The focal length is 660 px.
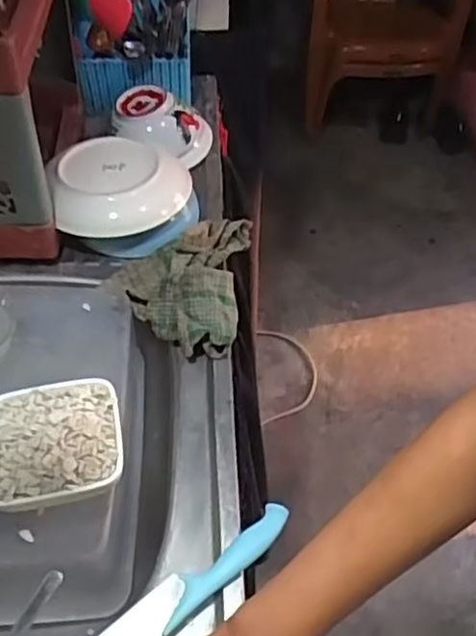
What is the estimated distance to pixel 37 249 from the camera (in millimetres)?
848

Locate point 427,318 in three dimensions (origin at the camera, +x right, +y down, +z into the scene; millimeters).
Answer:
(589, 4, 2023)

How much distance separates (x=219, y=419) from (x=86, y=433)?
165mm

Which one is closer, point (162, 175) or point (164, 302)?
point (164, 302)

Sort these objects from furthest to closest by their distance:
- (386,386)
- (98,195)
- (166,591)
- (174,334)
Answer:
(386,386), (98,195), (174,334), (166,591)

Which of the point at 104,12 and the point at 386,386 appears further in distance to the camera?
the point at 386,386

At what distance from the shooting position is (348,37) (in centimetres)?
256.8

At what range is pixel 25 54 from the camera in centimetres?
100.0

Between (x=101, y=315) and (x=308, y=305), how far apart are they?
135.4 cm

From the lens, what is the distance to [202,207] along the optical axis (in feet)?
3.148

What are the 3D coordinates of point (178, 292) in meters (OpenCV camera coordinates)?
(-0.069, -0.028, 0.779)

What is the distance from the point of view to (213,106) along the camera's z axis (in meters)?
1.141

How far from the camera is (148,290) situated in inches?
31.94

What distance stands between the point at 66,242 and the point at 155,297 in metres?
0.176

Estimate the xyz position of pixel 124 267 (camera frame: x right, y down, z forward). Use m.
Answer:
(-0.143, -0.062, 0.851)

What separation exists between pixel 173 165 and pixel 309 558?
0.628m

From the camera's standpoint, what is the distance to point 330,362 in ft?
6.217

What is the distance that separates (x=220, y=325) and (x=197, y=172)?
13.06 inches

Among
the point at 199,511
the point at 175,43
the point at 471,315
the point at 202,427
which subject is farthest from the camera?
the point at 471,315

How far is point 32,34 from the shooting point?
0.970 metres

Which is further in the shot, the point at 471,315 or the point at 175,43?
the point at 471,315

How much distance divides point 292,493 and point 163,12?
1.038 metres

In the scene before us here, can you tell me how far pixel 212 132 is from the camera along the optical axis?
105.8cm
